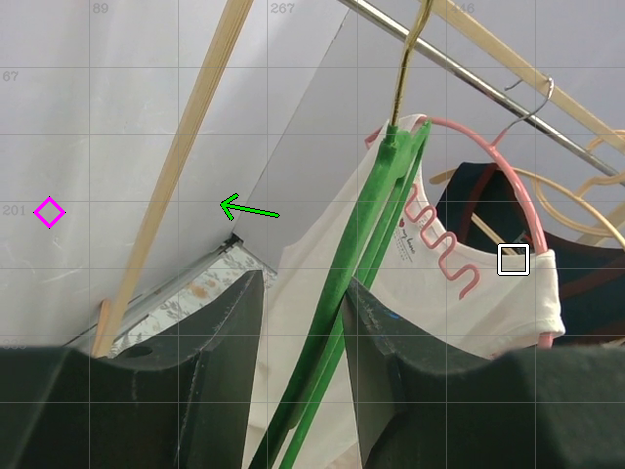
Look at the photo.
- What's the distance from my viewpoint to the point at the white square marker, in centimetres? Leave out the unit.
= 34.2
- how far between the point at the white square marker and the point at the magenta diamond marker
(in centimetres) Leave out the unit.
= 44.4
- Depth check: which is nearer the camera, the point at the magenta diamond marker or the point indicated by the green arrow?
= point at the magenta diamond marker
